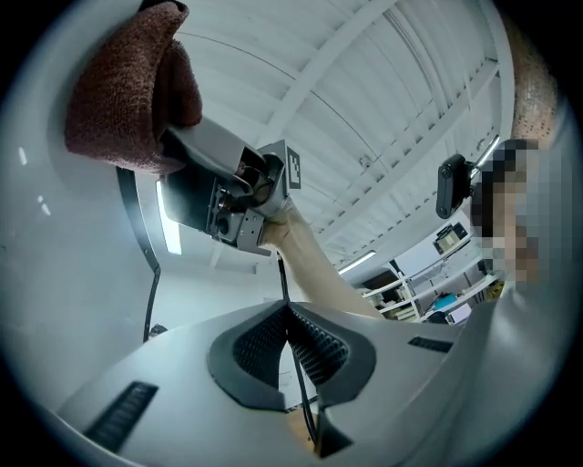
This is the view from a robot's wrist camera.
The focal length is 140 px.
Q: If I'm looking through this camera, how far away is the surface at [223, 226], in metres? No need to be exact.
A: The camera is separated from the surface at [223, 226] by 0.16 metres.
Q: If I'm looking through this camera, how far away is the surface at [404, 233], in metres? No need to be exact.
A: The camera is separated from the surface at [404, 233] by 2.56 metres.
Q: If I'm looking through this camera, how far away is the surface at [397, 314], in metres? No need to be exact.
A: The camera is separated from the surface at [397, 314] by 1.95 metres.
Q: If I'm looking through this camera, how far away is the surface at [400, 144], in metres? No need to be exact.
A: The camera is separated from the surface at [400, 144] by 1.13 metres.
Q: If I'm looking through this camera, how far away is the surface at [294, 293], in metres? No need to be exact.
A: The camera is separated from the surface at [294, 293] by 2.82 metres.
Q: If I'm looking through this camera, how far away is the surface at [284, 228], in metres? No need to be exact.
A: The camera is separated from the surface at [284, 228] by 0.21 metres.
